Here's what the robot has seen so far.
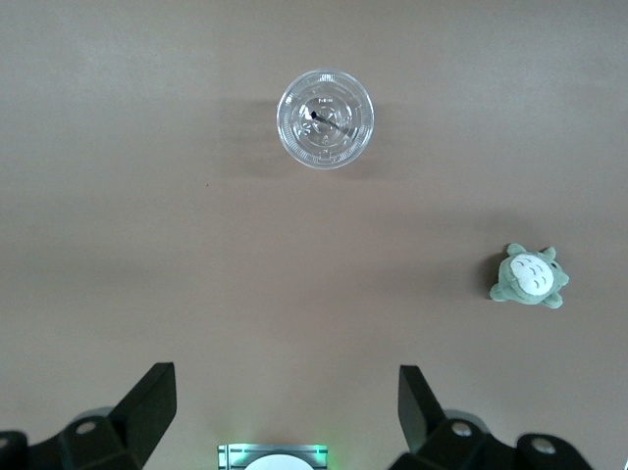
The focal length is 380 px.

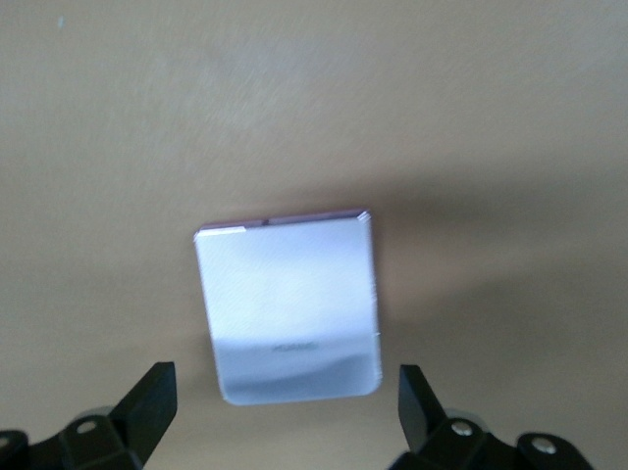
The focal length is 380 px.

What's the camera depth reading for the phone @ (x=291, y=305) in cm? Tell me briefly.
16.7 centimetres or so.
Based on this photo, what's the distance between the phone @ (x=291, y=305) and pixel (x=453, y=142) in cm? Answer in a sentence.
They're about 10.1 centimetres apart.
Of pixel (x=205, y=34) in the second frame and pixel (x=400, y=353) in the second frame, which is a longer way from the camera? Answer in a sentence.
Pixel (x=400, y=353) in the second frame is farther.
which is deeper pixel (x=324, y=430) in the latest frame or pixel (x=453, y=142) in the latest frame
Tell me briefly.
Pixel (x=324, y=430) in the latest frame.
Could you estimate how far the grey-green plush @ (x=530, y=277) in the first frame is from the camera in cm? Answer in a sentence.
I'd say 53.4 centimetres.
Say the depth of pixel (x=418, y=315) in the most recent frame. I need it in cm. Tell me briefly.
Approximately 18.3 centimetres.
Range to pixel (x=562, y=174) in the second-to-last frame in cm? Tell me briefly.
Approximately 55.7 centimetres.
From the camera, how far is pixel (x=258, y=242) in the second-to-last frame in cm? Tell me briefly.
About 56.9 centimetres.
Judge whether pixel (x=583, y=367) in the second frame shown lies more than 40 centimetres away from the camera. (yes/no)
no
